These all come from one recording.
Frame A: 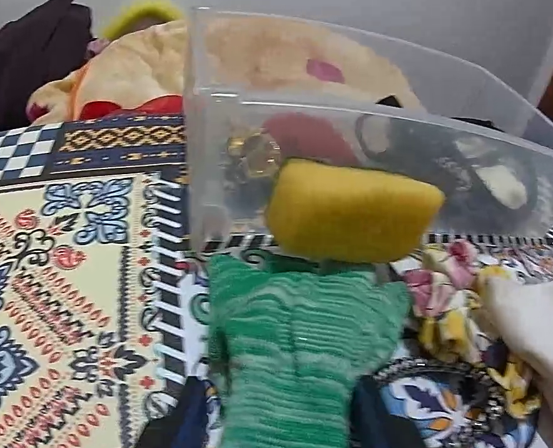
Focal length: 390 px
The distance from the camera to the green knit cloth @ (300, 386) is 10.4 centimeters.
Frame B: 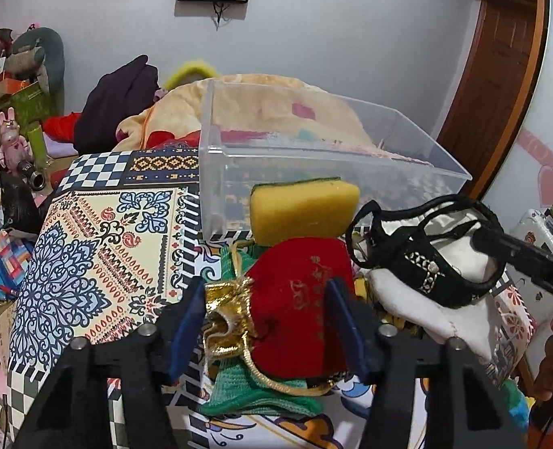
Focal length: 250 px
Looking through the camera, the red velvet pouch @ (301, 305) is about 10.4 centimeters away.
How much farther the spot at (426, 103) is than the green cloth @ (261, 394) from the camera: 163.0 centimeters.
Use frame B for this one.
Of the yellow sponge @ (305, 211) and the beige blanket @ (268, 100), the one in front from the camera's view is the yellow sponge.
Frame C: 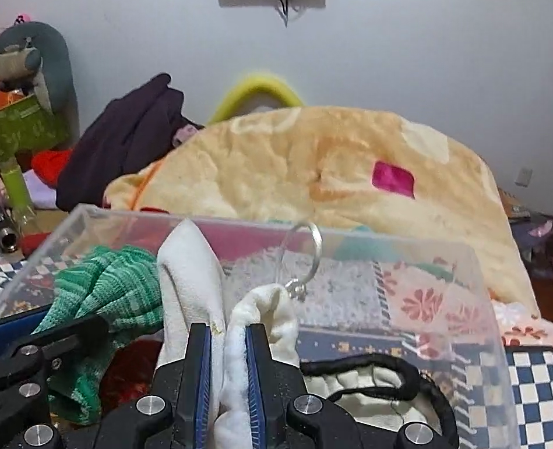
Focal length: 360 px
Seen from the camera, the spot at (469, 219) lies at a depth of 58.9 centimeters.
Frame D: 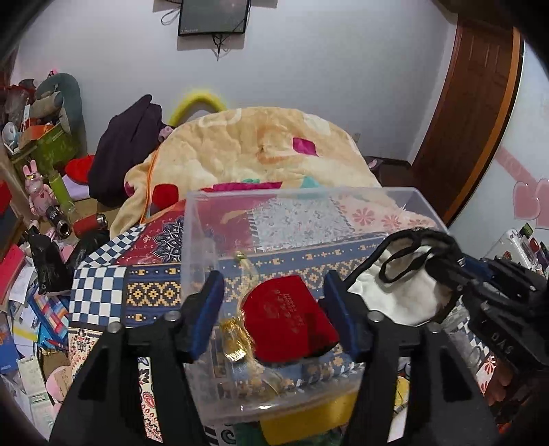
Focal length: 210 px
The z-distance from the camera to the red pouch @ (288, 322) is 14.6 centimeters.
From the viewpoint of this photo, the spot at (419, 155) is 183.8 centimeters away.
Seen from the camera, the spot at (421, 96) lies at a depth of 140.8 centimeters.
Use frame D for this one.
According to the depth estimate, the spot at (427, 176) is 177.2 centimeters from the camera.
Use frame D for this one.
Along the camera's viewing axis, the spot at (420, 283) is 14.8 centimeters out.
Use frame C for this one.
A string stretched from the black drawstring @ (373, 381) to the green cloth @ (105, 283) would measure 14.5 centimeters.
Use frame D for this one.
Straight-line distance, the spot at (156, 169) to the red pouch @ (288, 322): 53.4 centimeters.
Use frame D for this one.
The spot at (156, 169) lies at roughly 50.1 centimeters from the camera.
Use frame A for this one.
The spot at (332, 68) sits 28.1 centimeters from the camera.
